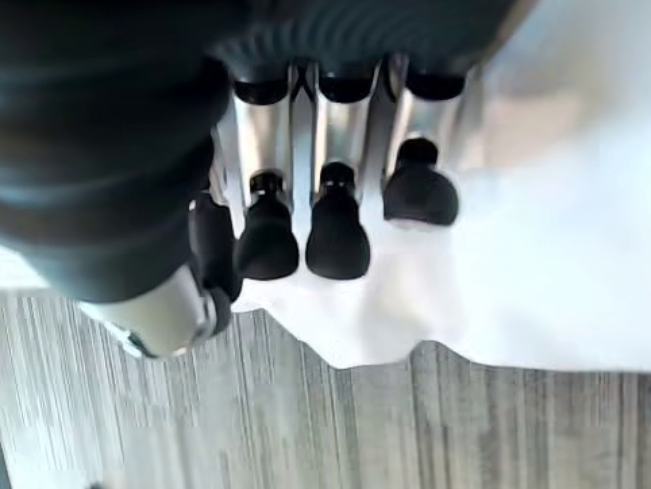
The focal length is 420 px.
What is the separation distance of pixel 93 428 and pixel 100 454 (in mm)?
65

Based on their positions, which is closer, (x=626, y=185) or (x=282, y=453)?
(x=626, y=185)

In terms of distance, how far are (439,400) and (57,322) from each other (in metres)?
0.892

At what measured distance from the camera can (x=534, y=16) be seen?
13.1cm

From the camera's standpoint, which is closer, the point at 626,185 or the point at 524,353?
the point at 626,185

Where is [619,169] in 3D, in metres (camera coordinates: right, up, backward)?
(0.089, 0.023, -0.141)

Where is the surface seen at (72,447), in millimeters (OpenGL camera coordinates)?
(-649, -522, -1020)

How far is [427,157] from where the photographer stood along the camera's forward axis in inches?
5.29

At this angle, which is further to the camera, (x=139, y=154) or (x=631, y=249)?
(x=631, y=249)

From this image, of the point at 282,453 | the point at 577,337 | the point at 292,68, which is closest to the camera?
the point at 292,68

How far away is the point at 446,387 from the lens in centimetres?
57.9

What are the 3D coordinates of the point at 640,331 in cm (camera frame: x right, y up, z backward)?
(11.2, -3.1, -16.5)

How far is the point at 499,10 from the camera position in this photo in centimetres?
9.2

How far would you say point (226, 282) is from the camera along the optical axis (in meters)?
0.130

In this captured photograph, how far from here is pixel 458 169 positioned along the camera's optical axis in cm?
15.7

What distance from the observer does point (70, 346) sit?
0.962 metres

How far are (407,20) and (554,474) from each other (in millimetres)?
607

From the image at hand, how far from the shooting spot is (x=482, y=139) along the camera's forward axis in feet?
0.495

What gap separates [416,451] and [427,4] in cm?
63.2

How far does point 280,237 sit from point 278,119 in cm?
3.6

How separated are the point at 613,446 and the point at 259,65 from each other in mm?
586

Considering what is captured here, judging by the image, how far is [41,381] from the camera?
1043 mm

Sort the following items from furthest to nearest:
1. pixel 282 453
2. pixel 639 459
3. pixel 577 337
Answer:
1. pixel 282 453
2. pixel 639 459
3. pixel 577 337
